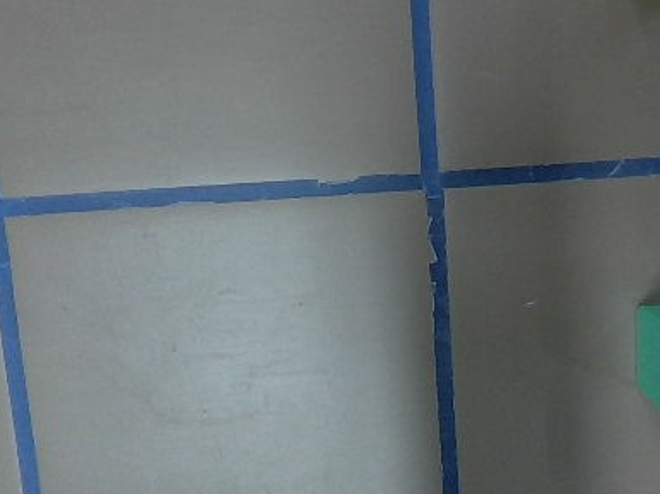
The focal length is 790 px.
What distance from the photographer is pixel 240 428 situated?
18.28 inches

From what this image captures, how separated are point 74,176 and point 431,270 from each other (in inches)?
7.91

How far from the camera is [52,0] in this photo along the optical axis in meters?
0.431

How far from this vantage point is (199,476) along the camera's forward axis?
47.1cm

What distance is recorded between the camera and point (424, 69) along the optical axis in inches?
16.69

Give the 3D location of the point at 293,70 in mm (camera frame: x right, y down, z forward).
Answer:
(-19, -95, 429)

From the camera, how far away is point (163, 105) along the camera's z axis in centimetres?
43.7

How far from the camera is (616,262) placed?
1.424 feet

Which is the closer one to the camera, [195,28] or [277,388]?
[195,28]

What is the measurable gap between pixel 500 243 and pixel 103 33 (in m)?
0.241

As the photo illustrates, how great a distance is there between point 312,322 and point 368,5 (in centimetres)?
17.6

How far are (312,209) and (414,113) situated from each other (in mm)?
77

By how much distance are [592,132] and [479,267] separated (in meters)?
0.098

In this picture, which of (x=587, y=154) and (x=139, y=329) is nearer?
(x=587, y=154)

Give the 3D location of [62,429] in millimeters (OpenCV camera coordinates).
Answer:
(-151, 104, 471)

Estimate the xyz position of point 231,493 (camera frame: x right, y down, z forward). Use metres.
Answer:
(-0.056, 0.143, 0.471)

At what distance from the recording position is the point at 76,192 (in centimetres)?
44.8

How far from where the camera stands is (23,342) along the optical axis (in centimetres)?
46.4

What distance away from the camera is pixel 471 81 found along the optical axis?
42.3cm

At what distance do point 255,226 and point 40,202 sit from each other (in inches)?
4.58

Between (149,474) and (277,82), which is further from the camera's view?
(149,474)
